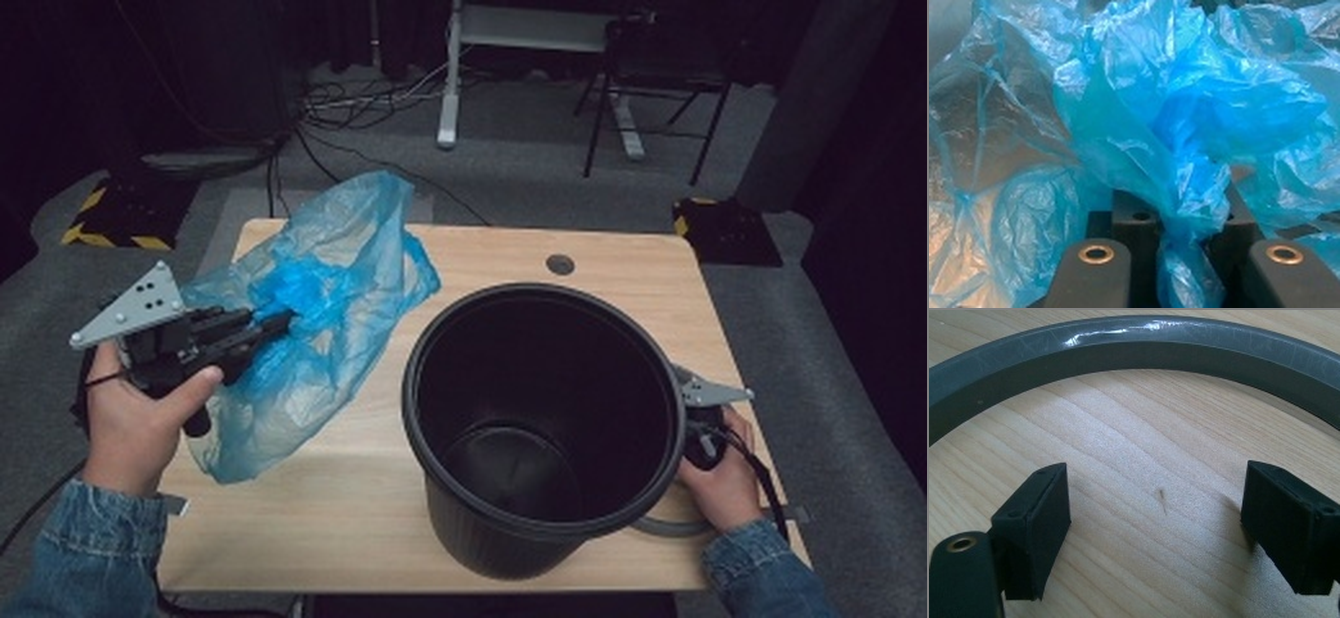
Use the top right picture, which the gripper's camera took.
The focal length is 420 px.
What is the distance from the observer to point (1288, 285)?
0.221 ft

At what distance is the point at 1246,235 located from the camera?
0.274 ft

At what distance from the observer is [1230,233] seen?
8.4 cm

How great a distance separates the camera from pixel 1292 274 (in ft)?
0.230
